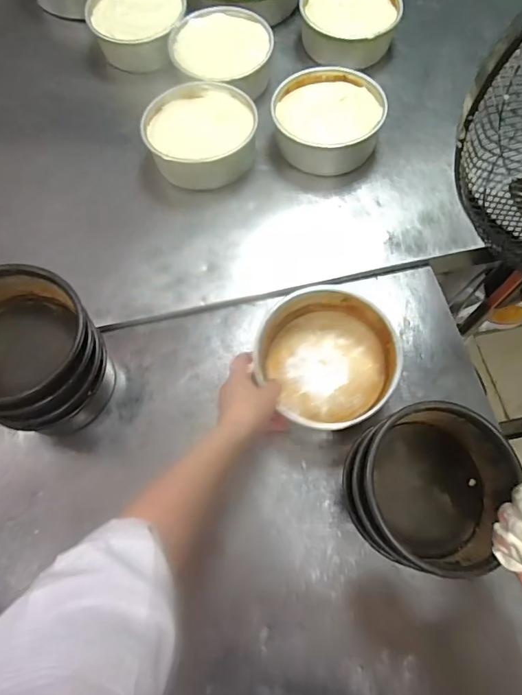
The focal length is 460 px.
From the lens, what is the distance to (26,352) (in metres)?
0.566

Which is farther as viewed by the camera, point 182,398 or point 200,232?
point 200,232

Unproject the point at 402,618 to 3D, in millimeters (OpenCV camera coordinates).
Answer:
(168, 320, 546)

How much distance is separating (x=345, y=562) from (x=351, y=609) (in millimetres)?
50

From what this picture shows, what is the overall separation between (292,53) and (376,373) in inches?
26.96

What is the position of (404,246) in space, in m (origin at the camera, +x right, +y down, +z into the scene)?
(0.226, -0.160, 0.717)

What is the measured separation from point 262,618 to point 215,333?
0.377 m

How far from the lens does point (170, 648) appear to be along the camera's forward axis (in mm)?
316

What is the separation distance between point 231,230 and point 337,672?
617 mm

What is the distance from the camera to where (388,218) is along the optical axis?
741 millimetres

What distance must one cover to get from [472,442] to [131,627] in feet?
1.282

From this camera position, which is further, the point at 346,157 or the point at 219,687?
the point at 346,157

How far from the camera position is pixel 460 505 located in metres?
0.519

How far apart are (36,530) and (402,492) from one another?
46.0cm

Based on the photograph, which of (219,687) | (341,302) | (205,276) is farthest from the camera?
(205,276)

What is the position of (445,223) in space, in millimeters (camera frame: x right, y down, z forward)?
(297, -201, 730)

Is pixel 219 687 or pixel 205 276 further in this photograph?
pixel 205 276

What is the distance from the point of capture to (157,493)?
424 mm

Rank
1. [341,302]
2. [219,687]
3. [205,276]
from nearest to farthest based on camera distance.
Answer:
[219,687], [341,302], [205,276]

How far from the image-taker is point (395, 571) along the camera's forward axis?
55.7cm

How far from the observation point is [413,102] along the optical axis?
84.4 cm

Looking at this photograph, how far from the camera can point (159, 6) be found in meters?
0.863

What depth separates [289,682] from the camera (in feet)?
1.728
